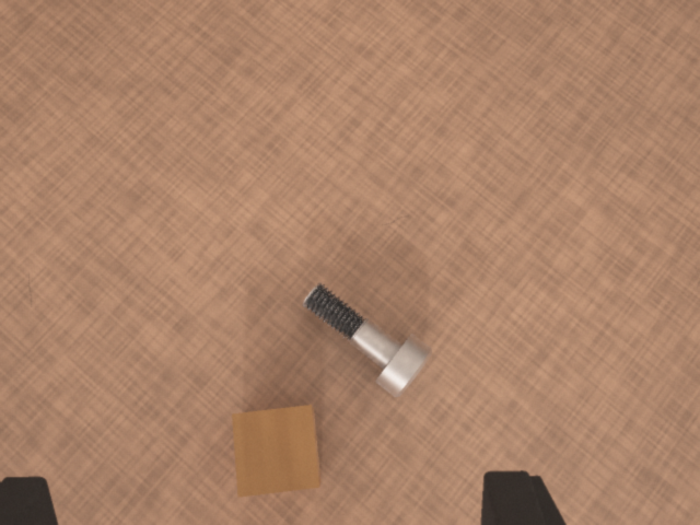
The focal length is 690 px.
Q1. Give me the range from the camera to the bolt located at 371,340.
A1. Approx. 0.212 m

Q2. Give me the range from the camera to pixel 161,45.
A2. Approx. 0.250 m

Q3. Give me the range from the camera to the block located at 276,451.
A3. Approx. 0.195 m

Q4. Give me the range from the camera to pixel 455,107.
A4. Approx. 0.247 m

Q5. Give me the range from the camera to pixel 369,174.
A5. Approx. 0.240 m

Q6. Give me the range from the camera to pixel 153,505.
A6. Approx. 0.213 m

